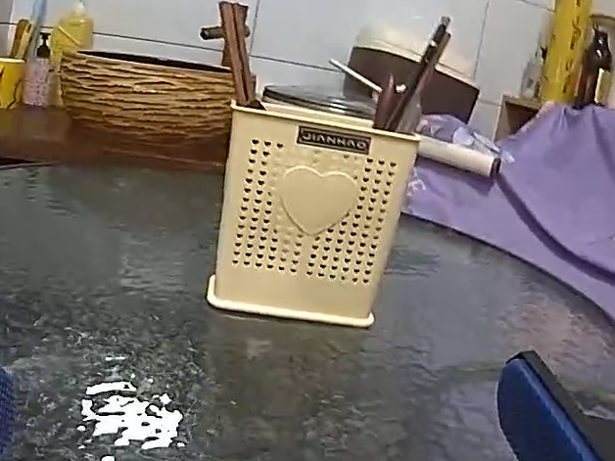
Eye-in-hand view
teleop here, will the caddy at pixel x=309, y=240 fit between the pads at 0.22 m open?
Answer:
yes
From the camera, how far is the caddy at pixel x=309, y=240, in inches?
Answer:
17.6 in
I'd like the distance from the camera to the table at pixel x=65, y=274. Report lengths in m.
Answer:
0.468 m
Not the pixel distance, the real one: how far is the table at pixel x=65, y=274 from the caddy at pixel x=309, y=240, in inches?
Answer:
7.8 in
